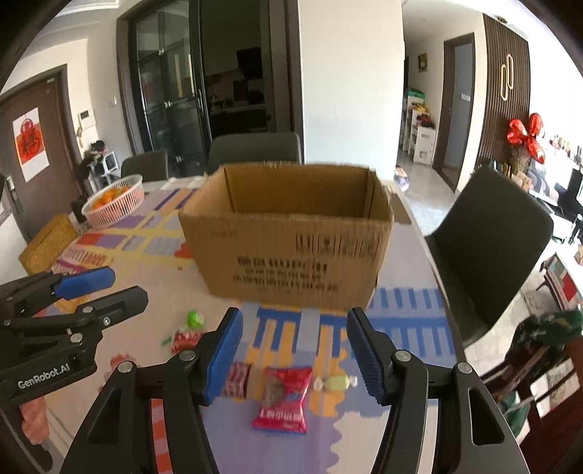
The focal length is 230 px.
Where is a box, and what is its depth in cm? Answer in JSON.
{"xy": [286, 234], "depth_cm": 21.7}
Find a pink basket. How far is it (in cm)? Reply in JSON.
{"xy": [124, 204], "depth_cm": 53.3}
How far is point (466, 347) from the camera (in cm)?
44.9
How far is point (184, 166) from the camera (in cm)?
169.7
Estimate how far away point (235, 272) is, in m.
0.272
